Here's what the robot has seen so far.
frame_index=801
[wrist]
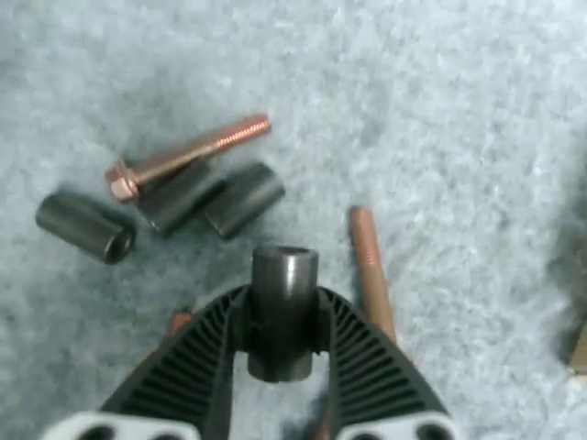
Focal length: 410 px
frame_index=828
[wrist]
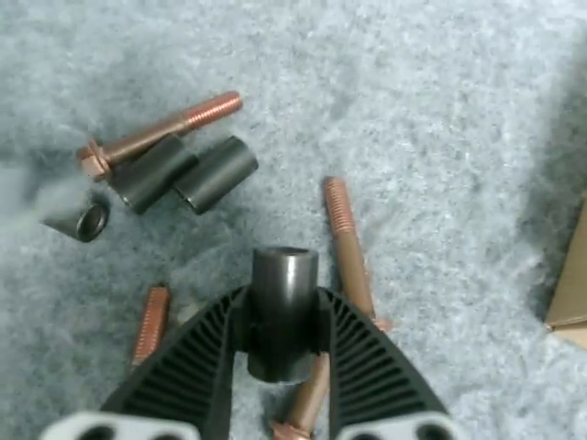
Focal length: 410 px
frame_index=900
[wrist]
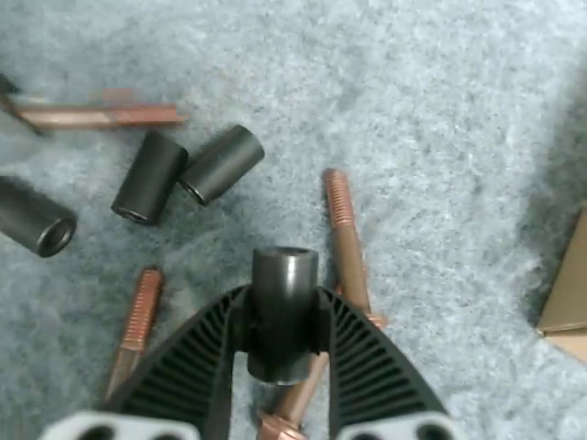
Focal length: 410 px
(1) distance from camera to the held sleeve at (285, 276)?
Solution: 11.7 cm
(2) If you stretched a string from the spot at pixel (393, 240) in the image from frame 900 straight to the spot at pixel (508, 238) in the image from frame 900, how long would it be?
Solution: 5.2 cm
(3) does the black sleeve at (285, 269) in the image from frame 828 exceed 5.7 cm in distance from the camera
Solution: Yep
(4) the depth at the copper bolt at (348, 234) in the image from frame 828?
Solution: 16.8 cm
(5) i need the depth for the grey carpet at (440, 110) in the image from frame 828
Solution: 20.3 cm
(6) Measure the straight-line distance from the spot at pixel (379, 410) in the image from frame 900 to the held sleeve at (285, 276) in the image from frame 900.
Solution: 4.6 cm
